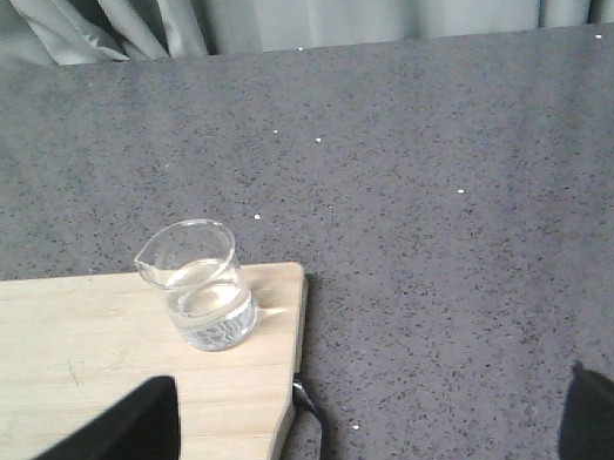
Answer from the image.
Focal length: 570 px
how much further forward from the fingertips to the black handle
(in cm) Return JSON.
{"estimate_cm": 16.2}

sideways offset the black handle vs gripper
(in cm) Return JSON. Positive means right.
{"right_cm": -3.9}

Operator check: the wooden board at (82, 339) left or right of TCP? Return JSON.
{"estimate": "left"}

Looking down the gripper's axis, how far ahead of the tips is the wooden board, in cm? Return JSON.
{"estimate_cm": 20.5}

